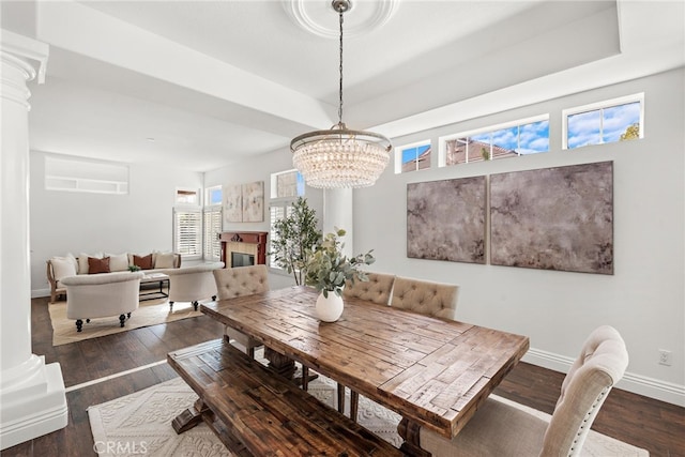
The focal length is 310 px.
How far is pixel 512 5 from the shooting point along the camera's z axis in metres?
2.11

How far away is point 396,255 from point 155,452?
10.3ft

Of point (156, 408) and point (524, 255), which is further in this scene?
point (524, 255)

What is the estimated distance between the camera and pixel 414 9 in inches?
83.6

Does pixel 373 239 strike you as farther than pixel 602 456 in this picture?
Yes

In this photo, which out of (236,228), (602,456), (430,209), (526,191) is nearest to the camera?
(602,456)

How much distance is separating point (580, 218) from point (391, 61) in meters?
2.25

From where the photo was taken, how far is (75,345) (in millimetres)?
3691

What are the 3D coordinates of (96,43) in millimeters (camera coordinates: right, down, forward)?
(-1738, -1310, 2178)

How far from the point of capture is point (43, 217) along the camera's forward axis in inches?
246

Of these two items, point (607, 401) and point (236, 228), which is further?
point (236, 228)

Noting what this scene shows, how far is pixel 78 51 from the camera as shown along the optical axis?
83.1 inches

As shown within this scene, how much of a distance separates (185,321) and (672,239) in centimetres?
558

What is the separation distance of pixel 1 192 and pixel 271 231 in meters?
4.14

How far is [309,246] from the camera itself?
4.70m

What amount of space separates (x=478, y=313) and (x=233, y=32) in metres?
3.64

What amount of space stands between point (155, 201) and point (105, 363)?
5.41 m

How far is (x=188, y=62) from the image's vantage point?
2623 mm

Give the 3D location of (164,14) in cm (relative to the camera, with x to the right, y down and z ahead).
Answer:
(-128, -153, 220)

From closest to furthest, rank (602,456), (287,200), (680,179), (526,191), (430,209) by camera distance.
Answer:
(602,456) < (680,179) < (526,191) < (430,209) < (287,200)

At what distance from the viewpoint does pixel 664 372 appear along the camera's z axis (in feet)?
8.25

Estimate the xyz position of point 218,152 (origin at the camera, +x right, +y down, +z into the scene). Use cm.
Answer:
(-253, -156, 630)

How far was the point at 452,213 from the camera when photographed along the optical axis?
3.65 metres
